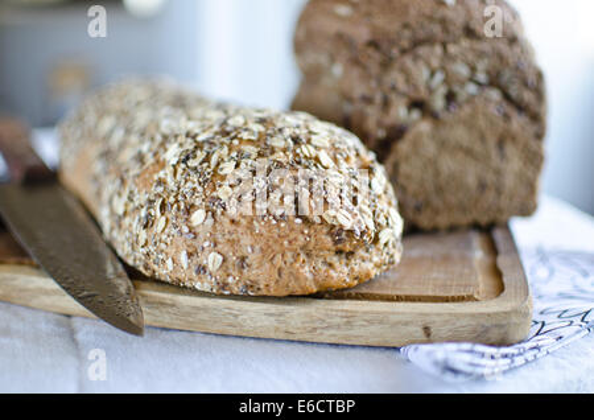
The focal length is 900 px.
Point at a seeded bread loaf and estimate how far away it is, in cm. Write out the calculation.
Location: (194, 189)
Edge pixels: (62, 141), (400, 245)
Apparent size = √((400 - 62)² + (245 - 141)²) = 354 px
Actual size ≈ 19.0 cm
Depth = focal length × actual size / apparent size = 900 × 19.0 / 354 = 48.3 cm
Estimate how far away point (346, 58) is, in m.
0.569
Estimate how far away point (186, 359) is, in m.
0.452
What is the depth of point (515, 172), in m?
0.597
